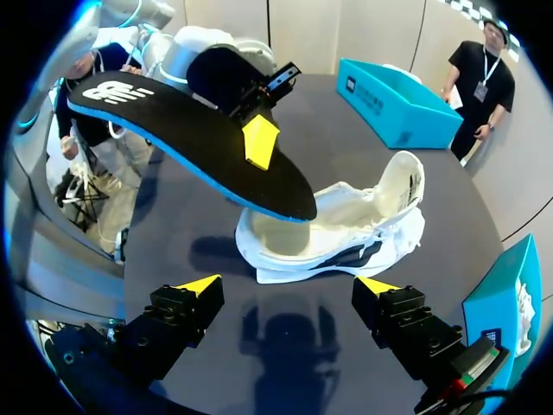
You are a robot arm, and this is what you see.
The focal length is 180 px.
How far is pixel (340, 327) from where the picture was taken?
Close to 214 millimetres.
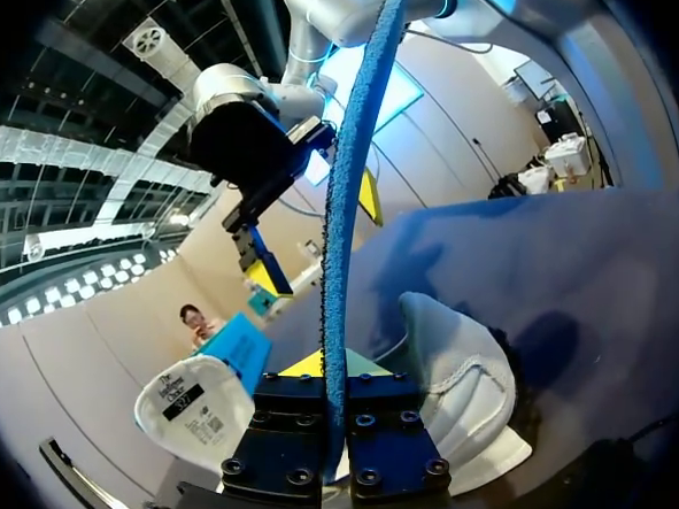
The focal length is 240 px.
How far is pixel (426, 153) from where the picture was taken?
Close to 1994 millimetres.
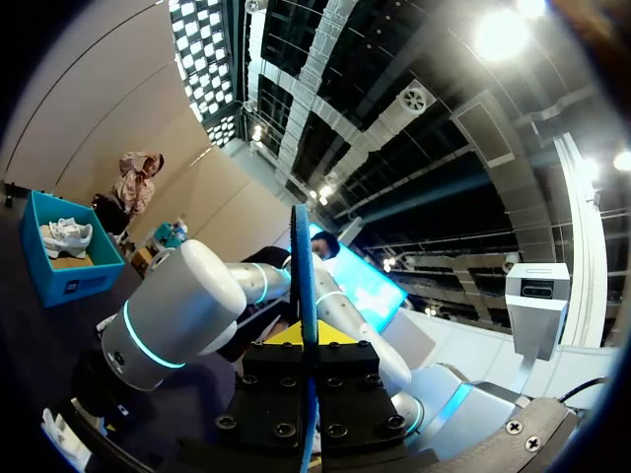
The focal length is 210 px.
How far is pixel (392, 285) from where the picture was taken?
Close to 1543 millimetres.
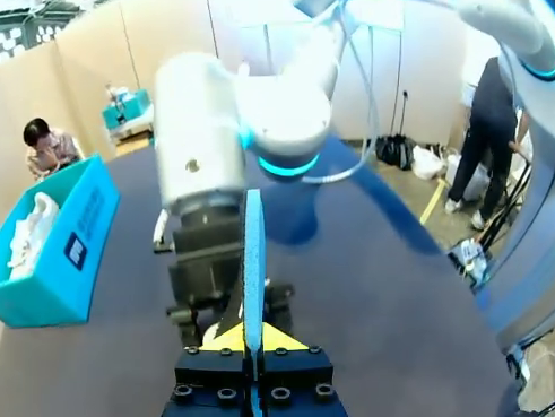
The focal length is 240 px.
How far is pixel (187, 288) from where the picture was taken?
Close to 203 millimetres.
